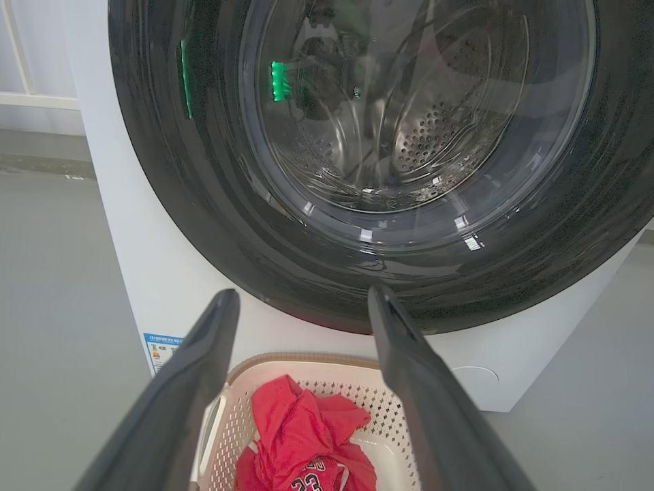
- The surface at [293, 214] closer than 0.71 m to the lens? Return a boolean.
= true
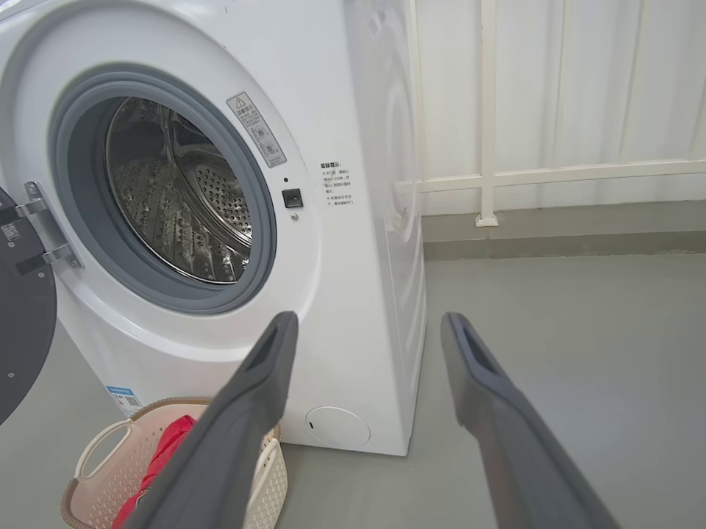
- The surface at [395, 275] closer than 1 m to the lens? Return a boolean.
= true
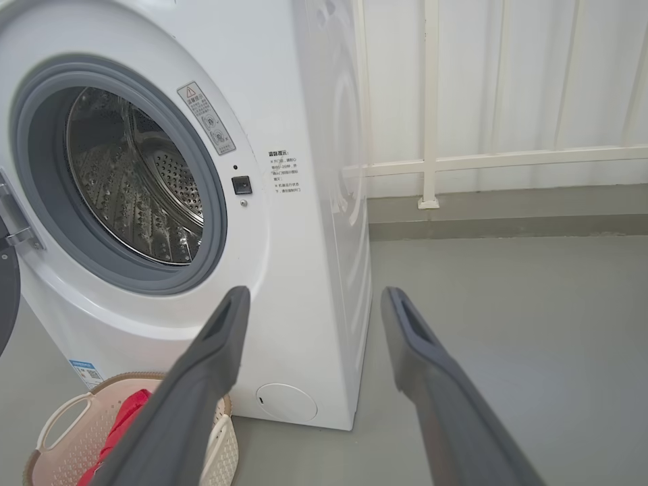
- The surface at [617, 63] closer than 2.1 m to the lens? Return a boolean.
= true
